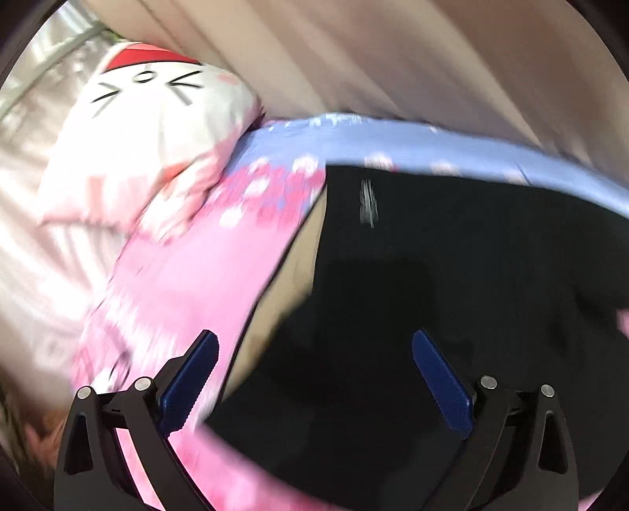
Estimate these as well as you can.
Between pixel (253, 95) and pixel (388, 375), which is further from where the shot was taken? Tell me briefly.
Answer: Farther: pixel (253, 95)
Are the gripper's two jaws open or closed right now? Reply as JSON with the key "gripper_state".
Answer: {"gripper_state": "open"}
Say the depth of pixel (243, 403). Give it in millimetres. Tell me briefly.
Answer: 177 mm.
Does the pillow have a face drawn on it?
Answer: Yes, the pillow has a simple cartoon face on it.
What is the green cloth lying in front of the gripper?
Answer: The cloth in front of the gripper is black rather than green, and it looks like a garment laid on the bedding.
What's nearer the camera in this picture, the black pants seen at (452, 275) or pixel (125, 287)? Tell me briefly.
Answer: Should be the black pants seen at (452, 275).
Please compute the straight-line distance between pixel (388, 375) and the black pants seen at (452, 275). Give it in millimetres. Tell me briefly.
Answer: 96 mm
